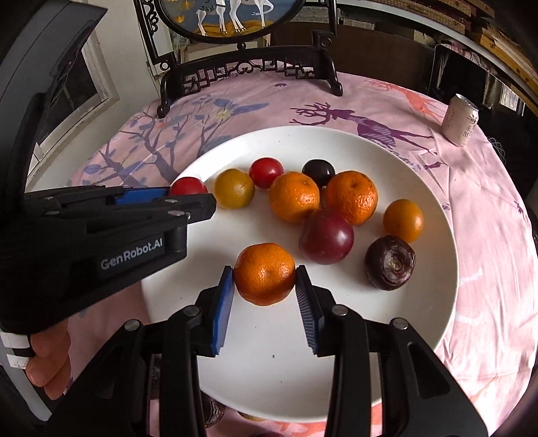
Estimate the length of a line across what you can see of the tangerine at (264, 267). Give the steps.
Actual span ≈ 3.9 cm
Opposite edges: (263, 305), (265, 242)
Span in pixels = sqrt((265 - 263)^2 + (305 - 242)^2) = 63 px
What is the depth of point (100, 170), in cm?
29.2
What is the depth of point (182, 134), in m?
0.30
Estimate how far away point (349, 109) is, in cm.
29.8
